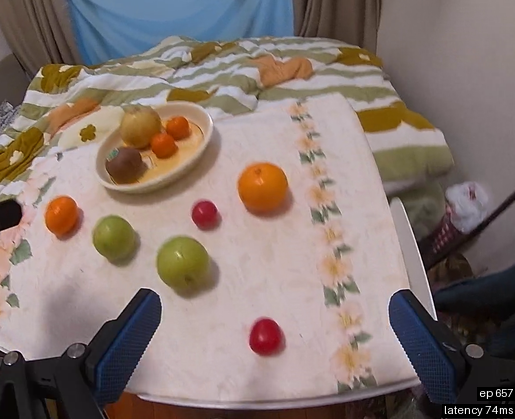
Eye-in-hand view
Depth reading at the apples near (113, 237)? Approximately 27.6 cm.
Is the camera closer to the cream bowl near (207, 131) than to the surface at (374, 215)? No
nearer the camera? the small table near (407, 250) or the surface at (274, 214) It looks like the small table near (407, 250) is nearer.
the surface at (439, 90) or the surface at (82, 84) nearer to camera The surface at (439, 90), I think.
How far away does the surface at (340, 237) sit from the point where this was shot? It's 29.6 cm away.
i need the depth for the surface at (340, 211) Close to 31.8 cm.
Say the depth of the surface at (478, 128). 57.0 cm or so.
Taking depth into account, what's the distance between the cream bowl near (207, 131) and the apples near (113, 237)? About 21.1 cm, straight-line.
